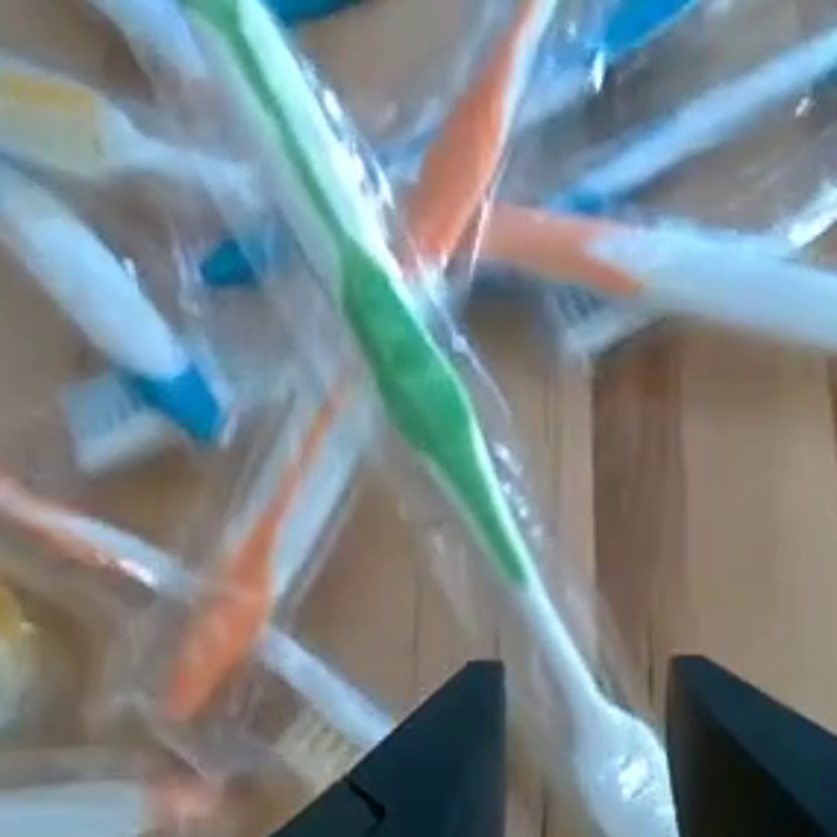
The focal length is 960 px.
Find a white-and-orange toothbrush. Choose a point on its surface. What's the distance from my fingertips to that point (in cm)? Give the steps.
Where the fingertips would meet: at (601, 690), depth ≈ 10.9 cm
White-and-orange toothbrush: at (703, 274), depth ≈ 16.0 cm
Forward = object depth - fingertip depth = 16.0 - 10.9 = 5.1 cm
Right of the fingertips ≈ 2.2 cm
Down from the fingertips ≈ -6.1 cm
Total distance = sqrt(forward^2 + right^2 + down^2) = sqrt(5.1^2 + 2.2^2 + (-6.1)^2) = 8.2 cm
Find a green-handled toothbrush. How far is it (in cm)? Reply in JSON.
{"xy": [303, 151], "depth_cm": 15.0}
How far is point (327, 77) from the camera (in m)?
0.194
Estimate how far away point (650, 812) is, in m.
0.142
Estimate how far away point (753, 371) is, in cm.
17.6
